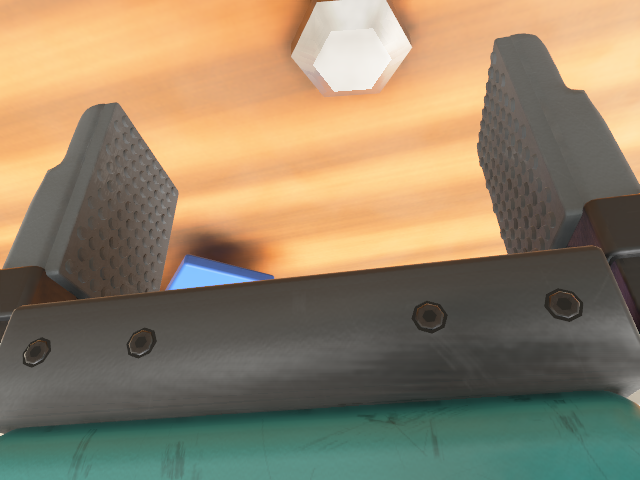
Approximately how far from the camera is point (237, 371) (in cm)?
6.4

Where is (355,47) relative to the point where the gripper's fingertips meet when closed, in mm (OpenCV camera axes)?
(15, -35, 28)

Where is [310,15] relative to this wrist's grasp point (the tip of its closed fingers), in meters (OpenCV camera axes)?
(0.000, -0.044, 0.025)

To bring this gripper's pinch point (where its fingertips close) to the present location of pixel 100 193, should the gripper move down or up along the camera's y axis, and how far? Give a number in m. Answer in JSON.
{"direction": "down", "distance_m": 0.021}

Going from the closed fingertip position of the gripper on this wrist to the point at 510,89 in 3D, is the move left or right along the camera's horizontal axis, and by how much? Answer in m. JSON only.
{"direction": "right", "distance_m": 0.044}

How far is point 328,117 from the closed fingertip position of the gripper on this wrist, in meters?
0.075

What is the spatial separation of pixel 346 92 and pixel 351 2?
0.033 m

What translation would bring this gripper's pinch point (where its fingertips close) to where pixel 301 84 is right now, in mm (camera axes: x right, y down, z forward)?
(-5, -32, 57)

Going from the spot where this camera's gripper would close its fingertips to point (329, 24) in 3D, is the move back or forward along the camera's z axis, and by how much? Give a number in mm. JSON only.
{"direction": "forward", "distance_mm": 23}

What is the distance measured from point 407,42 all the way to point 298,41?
0.127 feet

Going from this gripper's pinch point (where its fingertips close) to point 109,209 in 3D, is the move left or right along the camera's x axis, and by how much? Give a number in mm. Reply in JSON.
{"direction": "left", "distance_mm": 48}

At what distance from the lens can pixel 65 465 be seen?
6.0cm

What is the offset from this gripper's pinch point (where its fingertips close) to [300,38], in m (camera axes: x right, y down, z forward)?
(-0.004, -0.039, 0.031)

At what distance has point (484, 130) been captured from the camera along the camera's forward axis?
124 millimetres

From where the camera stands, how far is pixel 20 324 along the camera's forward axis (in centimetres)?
7.5

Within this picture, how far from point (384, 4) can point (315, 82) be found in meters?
0.037

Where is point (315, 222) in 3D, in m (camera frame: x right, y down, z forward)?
(-0.003, -0.010, 0.263)

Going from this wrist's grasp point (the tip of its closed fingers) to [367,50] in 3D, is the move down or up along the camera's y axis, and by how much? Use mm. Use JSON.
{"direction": "up", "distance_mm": 34}

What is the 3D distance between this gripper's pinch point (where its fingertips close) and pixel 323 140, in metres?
0.084

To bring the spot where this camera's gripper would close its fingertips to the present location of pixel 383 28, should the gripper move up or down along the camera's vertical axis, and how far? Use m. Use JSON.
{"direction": "up", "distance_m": 0.040}
